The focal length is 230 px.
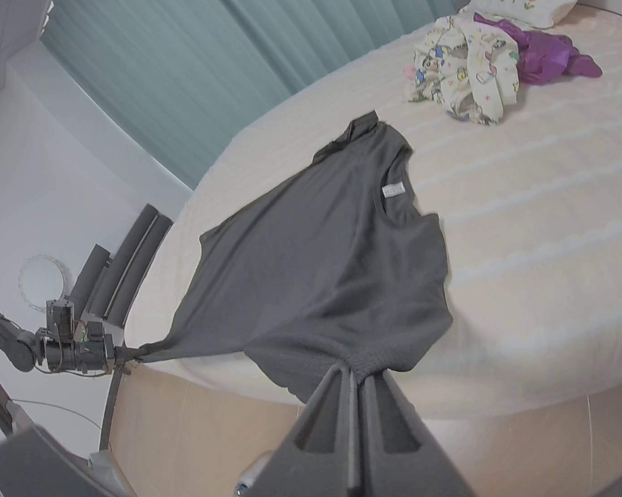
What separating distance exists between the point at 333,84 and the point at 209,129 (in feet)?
4.930

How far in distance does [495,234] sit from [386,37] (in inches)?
64.32

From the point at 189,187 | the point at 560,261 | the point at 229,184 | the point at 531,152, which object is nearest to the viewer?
the point at 560,261

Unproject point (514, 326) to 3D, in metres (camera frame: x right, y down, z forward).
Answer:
(0.169, 0.069, 0.146)

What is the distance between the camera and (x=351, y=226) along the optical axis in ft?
1.083

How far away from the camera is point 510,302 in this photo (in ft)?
0.515

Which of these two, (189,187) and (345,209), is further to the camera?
(189,187)

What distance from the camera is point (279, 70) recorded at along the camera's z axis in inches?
56.38

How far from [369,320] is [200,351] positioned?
1.116 ft

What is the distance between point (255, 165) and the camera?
807mm

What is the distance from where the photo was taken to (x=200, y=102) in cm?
172.2

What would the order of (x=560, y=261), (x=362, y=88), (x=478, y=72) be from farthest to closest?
(x=362, y=88), (x=478, y=72), (x=560, y=261)

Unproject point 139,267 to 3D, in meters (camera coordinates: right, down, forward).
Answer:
(-1.699, 0.191, 2.074)

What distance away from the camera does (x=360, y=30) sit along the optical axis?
3.638 feet

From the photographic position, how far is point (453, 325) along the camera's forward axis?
18.3cm

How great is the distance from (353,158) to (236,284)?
32.6 centimetres

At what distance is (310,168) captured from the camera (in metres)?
0.516

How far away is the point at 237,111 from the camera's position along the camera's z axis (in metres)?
1.761

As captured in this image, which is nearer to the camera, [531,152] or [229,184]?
[531,152]

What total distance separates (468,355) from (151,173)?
2.951m

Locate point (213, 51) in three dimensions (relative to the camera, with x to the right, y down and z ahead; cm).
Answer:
(-77.2, -140.8, 134.7)

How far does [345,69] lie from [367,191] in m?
1.075

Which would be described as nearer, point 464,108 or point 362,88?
point 464,108
